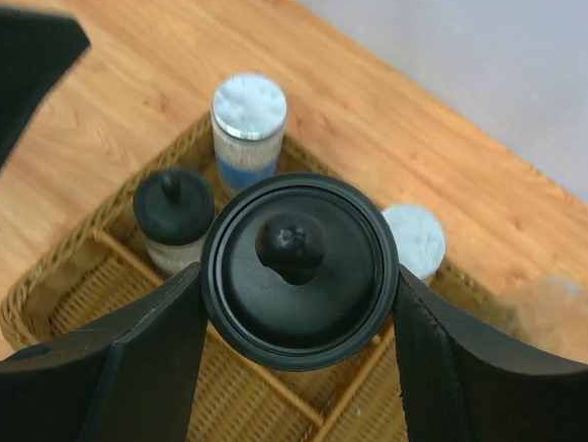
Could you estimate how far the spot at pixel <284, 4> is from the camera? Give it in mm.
Its depth is about 586 mm.
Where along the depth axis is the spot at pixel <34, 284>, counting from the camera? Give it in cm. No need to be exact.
Its depth is about 36 cm.
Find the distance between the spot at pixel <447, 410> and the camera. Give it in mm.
Around 79 mm.
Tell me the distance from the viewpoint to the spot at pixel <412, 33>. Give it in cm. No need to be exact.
The spot at pixel <412, 33> sits about 51 cm away.
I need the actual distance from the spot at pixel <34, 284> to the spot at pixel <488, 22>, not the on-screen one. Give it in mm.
Best guess: 498 mm.
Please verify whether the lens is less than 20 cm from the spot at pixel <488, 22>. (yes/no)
no
